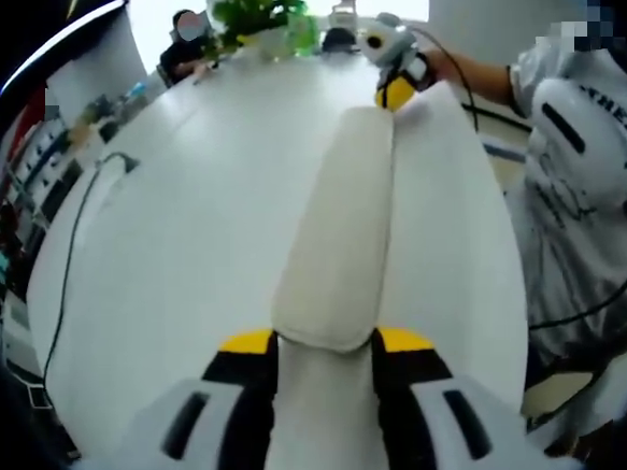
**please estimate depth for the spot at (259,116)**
Roughly 12.7 inches.

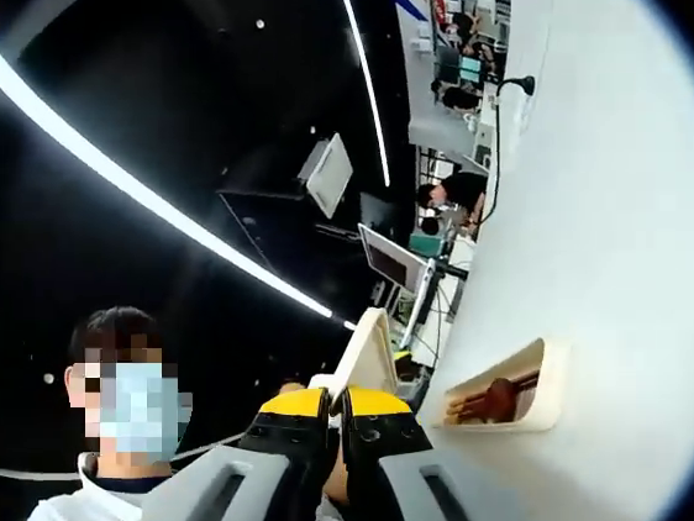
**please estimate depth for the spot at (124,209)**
Roughly 63.6 inches.

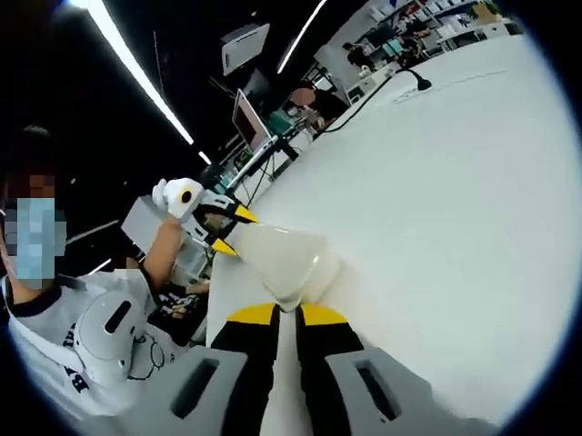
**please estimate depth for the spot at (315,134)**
Roughly 80.6 inches.

